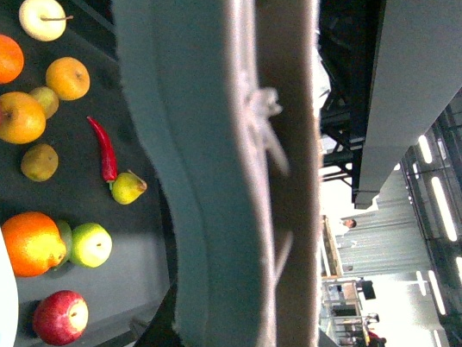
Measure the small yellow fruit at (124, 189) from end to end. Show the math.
True span ≈ 7.1 cm
Edges: (115, 200), (137, 177)
Apparent span = √((137 − 115)² + (200 − 177)²) = 32 px
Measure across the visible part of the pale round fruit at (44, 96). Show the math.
True span ≈ 4.9 cm
Edges: (38, 87), (54, 111)
Apparent span = √((54 − 38)² + (111 − 87)²) = 29 px
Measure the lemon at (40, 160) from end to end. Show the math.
True span ≈ 6.0 cm
Edges: (30, 178), (50, 147)
Apparent span = √((50 − 30)² + (178 − 147)²) = 37 px
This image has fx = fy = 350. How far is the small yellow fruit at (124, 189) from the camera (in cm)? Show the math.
Depth = focal length × true span ÷ apparent span = 350 × 7.1 ÷ 32 = 77.7 cm
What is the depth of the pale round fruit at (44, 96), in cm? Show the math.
Depth = focal length × true span ÷ apparent span = 350 × 4.9 ÷ 29 = 59.1 cm
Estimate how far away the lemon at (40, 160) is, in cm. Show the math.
Depth = focal length × true span ÷ apparent span = 350 × 6.0 ÷ 37 = 56.8 cm
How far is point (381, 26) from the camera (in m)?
0.297
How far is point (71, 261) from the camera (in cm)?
60.5
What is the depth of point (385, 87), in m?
0.419
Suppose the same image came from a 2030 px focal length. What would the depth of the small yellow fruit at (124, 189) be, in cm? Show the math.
Depth = focal length × true span ÷ apparent span = 2030 × 7.1 ÷ 32 = 450.4 cm
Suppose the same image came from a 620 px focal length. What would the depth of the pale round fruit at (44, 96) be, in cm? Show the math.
Depth = focal length × true span ÷ apparent span = 620 × 4.9 ÷ 29 = 104.8 cm
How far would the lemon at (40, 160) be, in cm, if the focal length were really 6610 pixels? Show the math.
Depth = focal length × true span ÷ apparent span = 6610 × 6.0 ÷ 37 = 1071.9 cm
